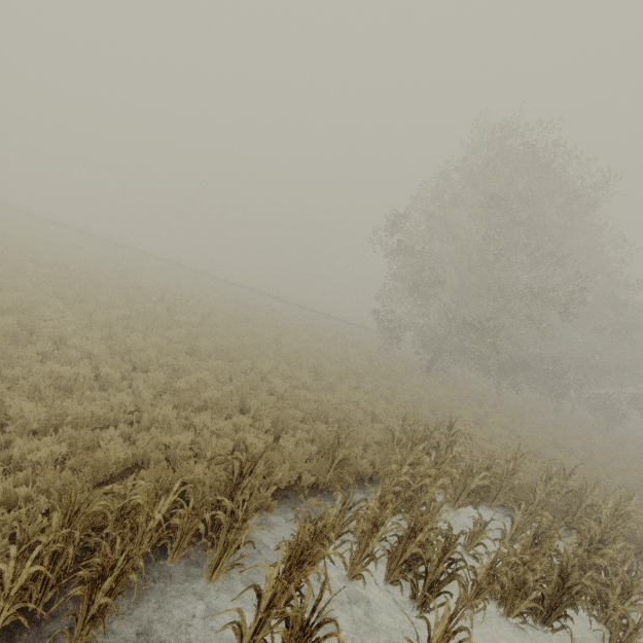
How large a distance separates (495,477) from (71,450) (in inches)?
391

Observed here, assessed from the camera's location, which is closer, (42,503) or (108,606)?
(108,606)

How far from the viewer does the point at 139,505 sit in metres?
4.12

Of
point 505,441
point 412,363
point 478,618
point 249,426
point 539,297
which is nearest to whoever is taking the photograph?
point 478,618

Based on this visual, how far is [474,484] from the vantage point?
847 centimetres

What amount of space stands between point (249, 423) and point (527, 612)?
6557 mm

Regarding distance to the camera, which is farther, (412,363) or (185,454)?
(412,363)

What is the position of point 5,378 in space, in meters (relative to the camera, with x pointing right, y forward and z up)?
(-6.79, 7.12, -1.22)

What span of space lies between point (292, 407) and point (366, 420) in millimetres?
2701

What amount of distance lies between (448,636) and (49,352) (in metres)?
10.3

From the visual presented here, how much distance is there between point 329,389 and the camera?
14.0 metres

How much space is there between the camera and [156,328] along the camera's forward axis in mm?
13301

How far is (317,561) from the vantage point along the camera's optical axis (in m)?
5.43

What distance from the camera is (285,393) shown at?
37.3 feet

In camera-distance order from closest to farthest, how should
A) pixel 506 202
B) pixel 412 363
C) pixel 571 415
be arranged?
pixel 506 202 → pixel 412 363 → pixel 571 415

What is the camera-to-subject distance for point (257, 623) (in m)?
3.95

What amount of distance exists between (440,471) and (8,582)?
274 inches

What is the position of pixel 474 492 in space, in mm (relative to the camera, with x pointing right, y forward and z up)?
(4136, 8874, -4609)

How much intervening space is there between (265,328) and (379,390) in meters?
8.58

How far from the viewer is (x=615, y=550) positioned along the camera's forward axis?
6.69 m

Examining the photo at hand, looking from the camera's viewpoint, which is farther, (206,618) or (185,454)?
(185,454)
